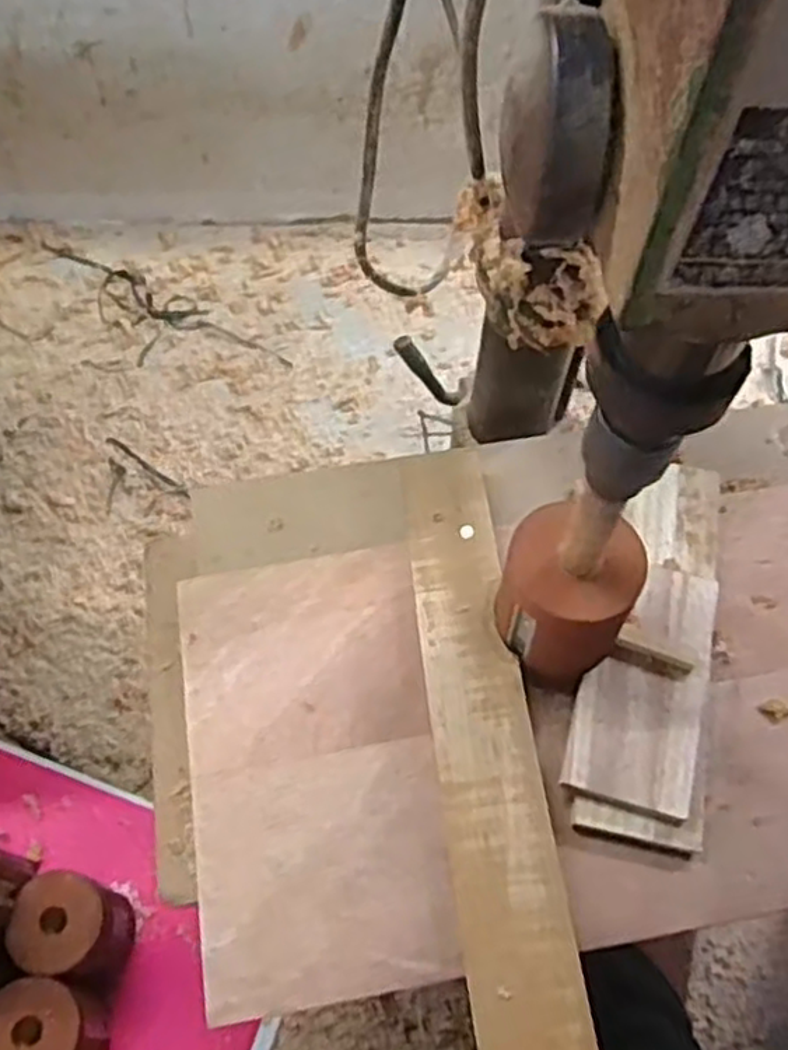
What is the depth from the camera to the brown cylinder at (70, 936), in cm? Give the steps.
Opposite edges: (4, 930), (136, 930)
True span parallel to the image plane ~ 11.3 cm
Apparent span = 136 - 4 = 132 px
Focal length ~ 880 px
Depth = focal length * true span / apparent span = 880 * 11.3 / 132 = 75.3 cm
